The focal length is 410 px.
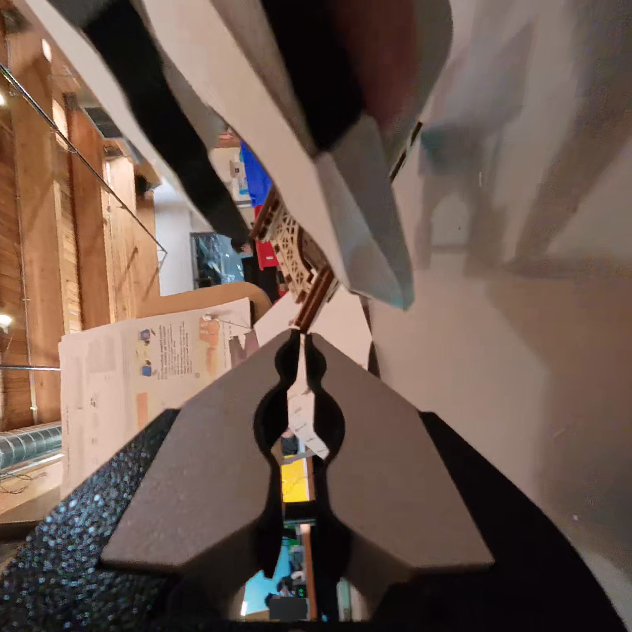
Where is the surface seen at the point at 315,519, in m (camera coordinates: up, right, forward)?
(-0.447, -0.003, 0.823)

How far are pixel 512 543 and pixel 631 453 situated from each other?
3.9 cm

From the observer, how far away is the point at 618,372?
0.289ft

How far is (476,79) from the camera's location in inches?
5.99

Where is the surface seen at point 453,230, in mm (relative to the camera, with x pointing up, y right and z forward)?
(31, 53, 170)

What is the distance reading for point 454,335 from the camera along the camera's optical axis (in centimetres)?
17.0

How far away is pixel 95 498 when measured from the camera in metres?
0.069

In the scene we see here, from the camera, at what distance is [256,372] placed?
108 mm

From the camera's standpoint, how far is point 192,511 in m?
0.067

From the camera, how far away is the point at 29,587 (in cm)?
5.3

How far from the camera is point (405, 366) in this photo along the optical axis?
0.236 m

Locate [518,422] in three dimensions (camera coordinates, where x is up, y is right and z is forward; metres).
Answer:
(-0.034, 0.062, 0.124)

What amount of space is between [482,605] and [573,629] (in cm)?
1.2

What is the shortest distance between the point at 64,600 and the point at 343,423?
0.060 meters

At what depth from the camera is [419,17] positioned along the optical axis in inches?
3.97
